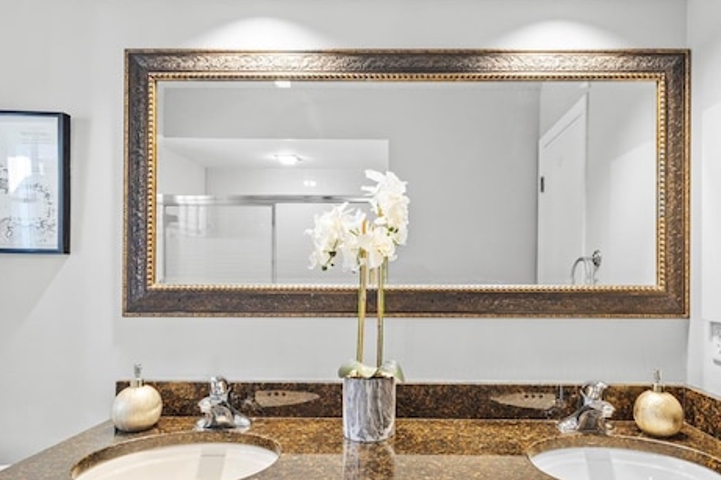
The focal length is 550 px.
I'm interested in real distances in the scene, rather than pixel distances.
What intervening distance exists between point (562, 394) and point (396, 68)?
3.62ft

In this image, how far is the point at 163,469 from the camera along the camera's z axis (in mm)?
1436

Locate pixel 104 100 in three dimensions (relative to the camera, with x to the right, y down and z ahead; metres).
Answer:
(-0.78, -0.42, 1.80)

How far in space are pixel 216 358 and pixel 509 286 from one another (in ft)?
3.04

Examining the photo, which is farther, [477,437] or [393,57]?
[393,57]

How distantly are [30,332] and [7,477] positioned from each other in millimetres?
696

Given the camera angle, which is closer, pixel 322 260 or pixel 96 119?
pixel 322 260

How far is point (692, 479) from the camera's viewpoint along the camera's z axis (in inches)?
48.4

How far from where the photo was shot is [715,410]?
1.39m

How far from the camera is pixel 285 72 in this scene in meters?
1.74

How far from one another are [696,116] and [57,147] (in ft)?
6.31

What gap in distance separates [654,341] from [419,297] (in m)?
0.73

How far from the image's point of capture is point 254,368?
5.64 ft

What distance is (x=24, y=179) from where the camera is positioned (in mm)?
1794

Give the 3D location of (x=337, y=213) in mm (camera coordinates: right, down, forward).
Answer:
(-58, -67, 1455)

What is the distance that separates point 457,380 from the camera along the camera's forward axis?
1662mm

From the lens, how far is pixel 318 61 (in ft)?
5.71

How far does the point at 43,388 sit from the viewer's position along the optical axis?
1.78m

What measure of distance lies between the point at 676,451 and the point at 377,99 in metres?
1.28

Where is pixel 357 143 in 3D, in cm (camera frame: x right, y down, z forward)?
(-1, -29, 172)
